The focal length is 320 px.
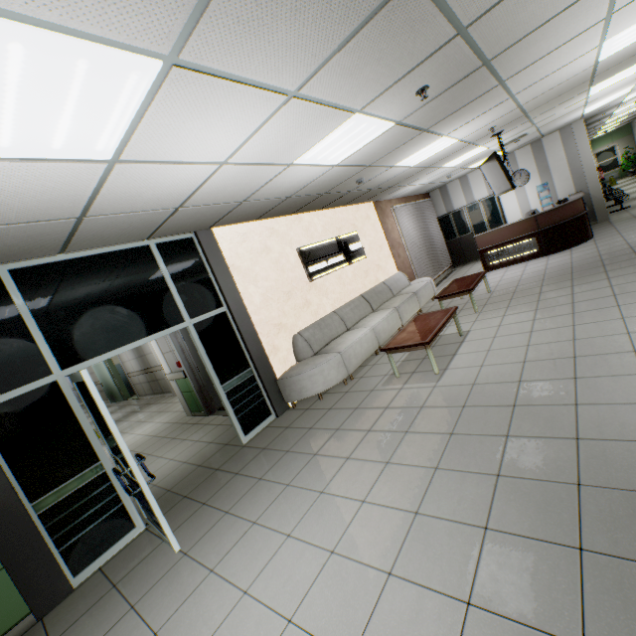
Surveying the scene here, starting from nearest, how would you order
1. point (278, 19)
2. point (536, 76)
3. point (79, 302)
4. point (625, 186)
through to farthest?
point (278, 19) < point (79, 302) < point (536, 76) < point (625, 186)

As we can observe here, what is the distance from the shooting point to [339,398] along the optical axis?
16.7 ft

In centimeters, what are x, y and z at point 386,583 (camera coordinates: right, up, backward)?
(44, -170, -204)

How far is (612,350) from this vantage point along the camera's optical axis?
348cm

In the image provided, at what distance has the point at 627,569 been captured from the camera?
1.63m

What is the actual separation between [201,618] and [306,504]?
3.65ft

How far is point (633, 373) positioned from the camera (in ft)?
9.85

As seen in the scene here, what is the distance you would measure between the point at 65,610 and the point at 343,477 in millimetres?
2832

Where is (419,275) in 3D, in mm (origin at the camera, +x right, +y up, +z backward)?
(3383, 1403, -10562)

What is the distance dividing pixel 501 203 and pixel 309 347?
10444 mm

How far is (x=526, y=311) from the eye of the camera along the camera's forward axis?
5547 millimetres

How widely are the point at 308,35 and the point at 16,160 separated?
6.27 feet

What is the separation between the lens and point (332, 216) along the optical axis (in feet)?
25.5

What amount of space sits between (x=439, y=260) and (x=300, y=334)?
8360 millimetres

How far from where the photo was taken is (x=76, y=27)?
131cm

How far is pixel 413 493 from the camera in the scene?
2.65 m

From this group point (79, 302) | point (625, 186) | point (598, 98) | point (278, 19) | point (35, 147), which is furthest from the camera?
point (625, 186)

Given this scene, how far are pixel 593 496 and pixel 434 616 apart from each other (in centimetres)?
127

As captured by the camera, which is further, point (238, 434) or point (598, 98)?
point (598, 98)

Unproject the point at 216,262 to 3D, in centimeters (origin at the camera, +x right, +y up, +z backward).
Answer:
(-163, 88, -507)

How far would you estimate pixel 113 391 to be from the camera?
14.2 m

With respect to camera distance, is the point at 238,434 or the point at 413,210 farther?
the point at 413,210

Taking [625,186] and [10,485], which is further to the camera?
[625,186]
